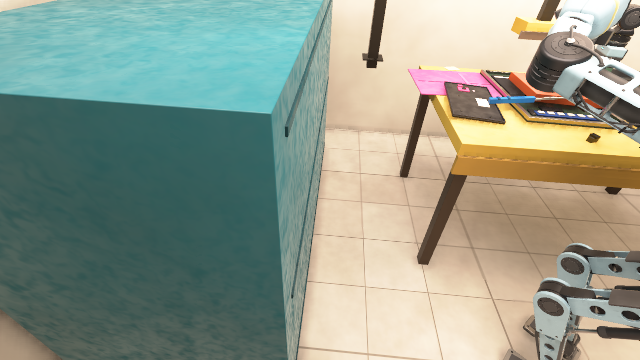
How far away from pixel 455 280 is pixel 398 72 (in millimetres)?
1543

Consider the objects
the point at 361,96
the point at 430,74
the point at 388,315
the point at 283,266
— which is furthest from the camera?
the point at 361,96

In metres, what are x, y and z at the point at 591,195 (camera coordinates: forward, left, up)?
(2.047, -1.855, -0.106)

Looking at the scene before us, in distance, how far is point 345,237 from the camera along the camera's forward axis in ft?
5.482

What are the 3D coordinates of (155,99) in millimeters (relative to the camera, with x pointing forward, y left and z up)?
(366, 201, 98)

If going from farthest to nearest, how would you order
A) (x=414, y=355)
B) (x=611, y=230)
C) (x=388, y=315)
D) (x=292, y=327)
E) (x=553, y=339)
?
(x=611, y=230)
(x=388, y=315)
(x=414, y=355)
(x=553, y=339)
(x=292, y=327)

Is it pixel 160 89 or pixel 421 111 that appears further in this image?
pixel 421 111

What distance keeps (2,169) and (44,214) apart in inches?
3.68

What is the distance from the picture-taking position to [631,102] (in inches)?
21.14

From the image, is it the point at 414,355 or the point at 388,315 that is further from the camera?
the point at 388,315

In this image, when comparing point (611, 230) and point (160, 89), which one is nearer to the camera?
point (160, 89)

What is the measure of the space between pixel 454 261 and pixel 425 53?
4.867ft

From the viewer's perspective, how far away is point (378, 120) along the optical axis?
2.546 m

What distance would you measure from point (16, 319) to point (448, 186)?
1436mm

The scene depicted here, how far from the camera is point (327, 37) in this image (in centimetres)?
147.4

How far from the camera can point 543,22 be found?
5.087 ft

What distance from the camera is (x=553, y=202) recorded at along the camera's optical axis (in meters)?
1.974

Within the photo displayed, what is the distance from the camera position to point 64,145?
0.405m

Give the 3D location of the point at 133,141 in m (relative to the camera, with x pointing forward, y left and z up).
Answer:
(0.392, 0.244, 0.050)

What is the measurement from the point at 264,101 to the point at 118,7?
2.321 feet

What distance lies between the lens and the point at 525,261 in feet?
5.224

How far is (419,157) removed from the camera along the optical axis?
232.6 centimetres

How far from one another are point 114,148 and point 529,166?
1.233m
